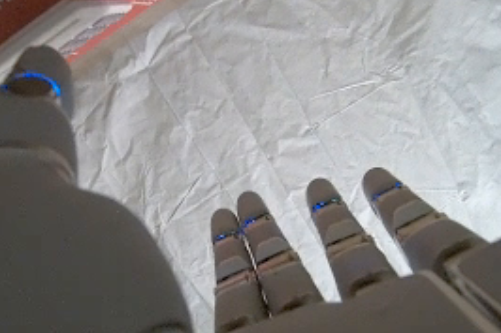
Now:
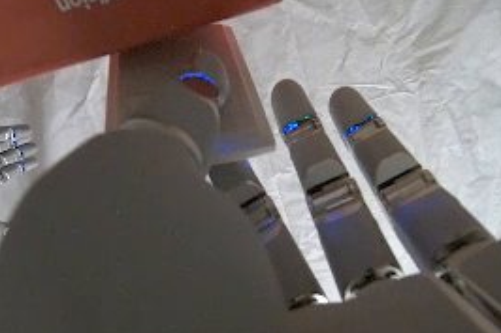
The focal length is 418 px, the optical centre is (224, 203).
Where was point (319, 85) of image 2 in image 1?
[309, 97]
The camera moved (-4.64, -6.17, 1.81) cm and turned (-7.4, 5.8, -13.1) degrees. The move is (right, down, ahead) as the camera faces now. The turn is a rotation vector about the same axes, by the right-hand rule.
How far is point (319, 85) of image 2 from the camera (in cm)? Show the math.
In image 1: (309, 97)
Lens distortion: small, but non-square pixels can throw off triangulation
Depth: about 85.1 cm
